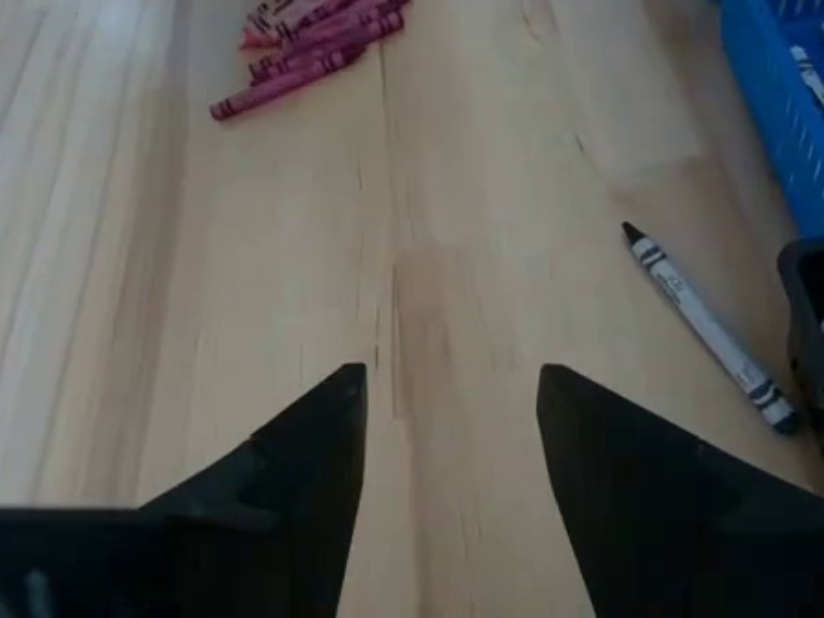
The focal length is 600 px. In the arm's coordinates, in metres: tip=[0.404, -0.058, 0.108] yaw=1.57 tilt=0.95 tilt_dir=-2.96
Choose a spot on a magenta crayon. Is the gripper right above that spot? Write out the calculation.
Magenta crayon: pixel (279, 85)
Going straight down, the gripper lands at: (517, 520)
Gap right in the image ≈ -0.103 m
Gap up in the image ≈ 0.228 m
Image right, in the arm's axes = (cos(yaw), sin(yaw)) = (cos(1.57), sin(1.57)) = (0.001, 1.000)
Image up, in the arm's axes = (-sin(yaw), cos(yaw)) = (-1.000, 0.001)
Move = gap right × image right + gap up × image up = -0.103 × (0.001, 1.000) + 0.228 × (-1.000, 0.001) = (-0.228, -0.103) m
Target = tip + move = (0.404, -0.058) + (-0.228, -0.103) = (0.176, -0.161) m
Length of the move = √((-0.228)² + (-0.103)²) = 0.250 m
Lined up (within 0.02 m)? 0.250 ≥ 0.02, so no
